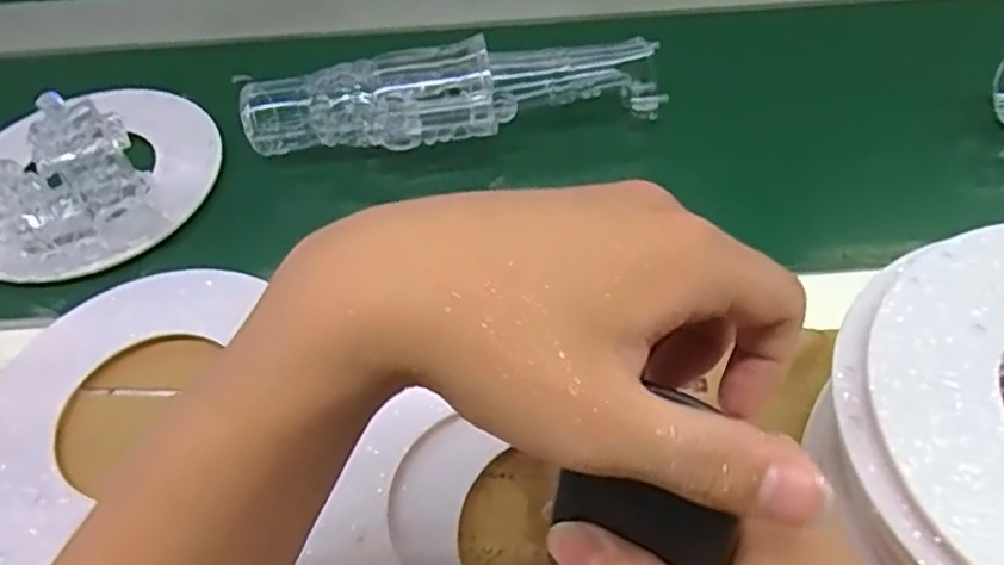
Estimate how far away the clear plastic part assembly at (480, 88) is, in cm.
53.2
